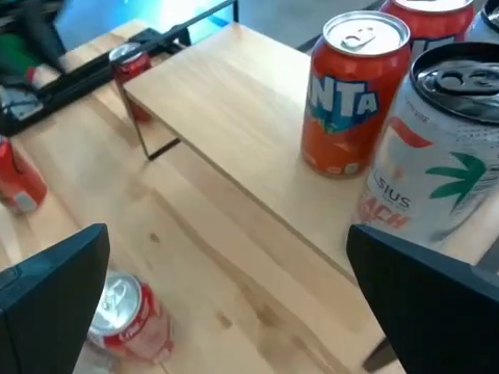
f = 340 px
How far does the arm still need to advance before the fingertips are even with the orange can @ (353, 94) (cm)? Roughly 14.4 cm
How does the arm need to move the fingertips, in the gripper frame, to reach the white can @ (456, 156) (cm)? Right by 9.3 cm; up by 1.8 cm; forward by 3.8 cm
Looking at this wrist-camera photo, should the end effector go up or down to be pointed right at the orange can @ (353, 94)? Up
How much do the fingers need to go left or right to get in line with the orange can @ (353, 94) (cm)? Right by 9.1 cm
